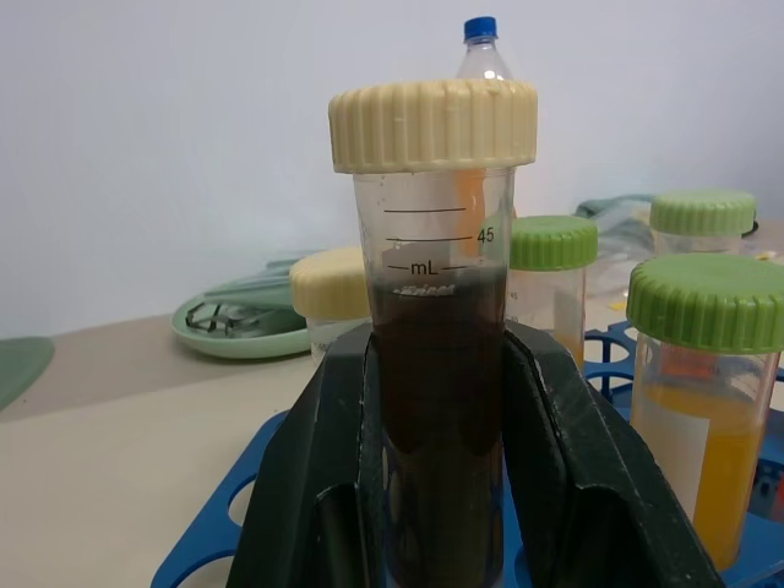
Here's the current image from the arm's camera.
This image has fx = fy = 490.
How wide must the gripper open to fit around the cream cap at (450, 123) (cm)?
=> ~1.2 cm.
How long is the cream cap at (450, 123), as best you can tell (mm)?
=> ~32 mm.
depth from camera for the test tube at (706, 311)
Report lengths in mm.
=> ~97 mm.
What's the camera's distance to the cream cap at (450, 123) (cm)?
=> ~6.8 cm.
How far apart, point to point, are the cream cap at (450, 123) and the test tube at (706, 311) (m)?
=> ~0.068 m.
